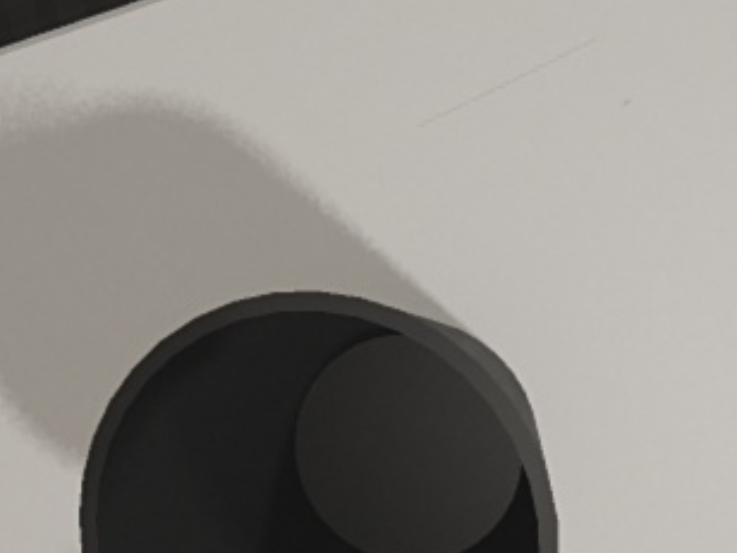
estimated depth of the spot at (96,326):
29.5 cm
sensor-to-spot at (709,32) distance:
26.0 cm
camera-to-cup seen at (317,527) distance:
27.7 cm
